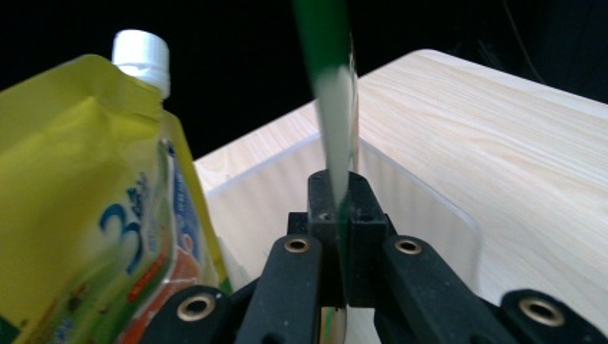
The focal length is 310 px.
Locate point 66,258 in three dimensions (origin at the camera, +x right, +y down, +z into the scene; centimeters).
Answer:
(-6.1, 2.2, 7.9)

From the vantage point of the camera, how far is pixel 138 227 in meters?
0.106

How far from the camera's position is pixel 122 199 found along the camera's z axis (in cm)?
10.0

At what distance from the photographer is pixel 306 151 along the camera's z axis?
0.224m

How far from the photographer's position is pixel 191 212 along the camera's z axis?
0.165 meters

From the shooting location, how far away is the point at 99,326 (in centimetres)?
9.1

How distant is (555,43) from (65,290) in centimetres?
135.1

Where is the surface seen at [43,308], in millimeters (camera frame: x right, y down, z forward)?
(-62, 32, 73)

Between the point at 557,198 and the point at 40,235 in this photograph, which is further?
the point at 557,198

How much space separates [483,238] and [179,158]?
0.217 meters

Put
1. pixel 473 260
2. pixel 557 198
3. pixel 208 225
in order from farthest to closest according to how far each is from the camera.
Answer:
pixel 557 198
pixel 208 225
pixel 473 260

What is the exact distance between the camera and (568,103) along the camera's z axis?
0.999ft

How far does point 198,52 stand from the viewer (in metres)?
0.729

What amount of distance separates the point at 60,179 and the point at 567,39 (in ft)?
4.364

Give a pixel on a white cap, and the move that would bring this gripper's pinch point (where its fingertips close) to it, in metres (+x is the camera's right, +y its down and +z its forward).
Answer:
(139, 50), offset (-0.072, -0.054, 0.008)

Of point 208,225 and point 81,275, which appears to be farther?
point 208,225

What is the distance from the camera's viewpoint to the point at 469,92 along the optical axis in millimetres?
363

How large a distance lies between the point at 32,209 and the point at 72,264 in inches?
0.73
